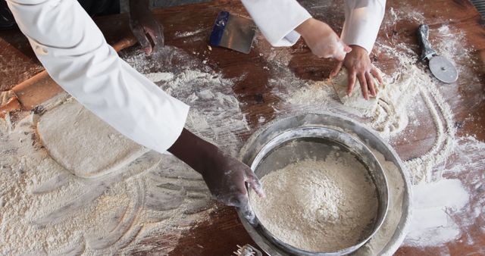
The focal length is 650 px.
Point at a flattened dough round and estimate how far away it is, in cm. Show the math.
Pixel: (85, 142)
Edge pixels: (39, 120), (130, 161)
Size in pixels = sqrt((130 - 39)^2 + (161 - 120)^2) = 100 px
True size: about 26.5 cm
Depth = focal length * true size / size in pixels = 650 * 26.5 / 100 = 172.2 cm
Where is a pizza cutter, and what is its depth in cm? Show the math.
Pixel: (435, 59)
Edge pixels: (417, 29), (451, 82)
Size in pixels = sqrt((451 - 417)^2 + (82 - 29)^2) = 63 px
True size: about 18.4 cm
Depth = focal length * true size / size in pixels = 650 * 18.4 / 63 = 189.8 cm
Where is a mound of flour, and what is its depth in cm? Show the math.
Pixel: (317, 203)
Edge pixels: (252, 206), (377, 201)
Size in pixels = sqrt((377 - 252)^2 + (206 - 201)^2) = 125 px
True size: about 30.4 cm
Depth = focal length * true size / size in pixels = 650 * 30.4 / 125 = 158.1 cm
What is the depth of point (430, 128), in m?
1.778
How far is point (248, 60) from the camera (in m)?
1.857
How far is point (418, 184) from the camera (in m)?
1.686
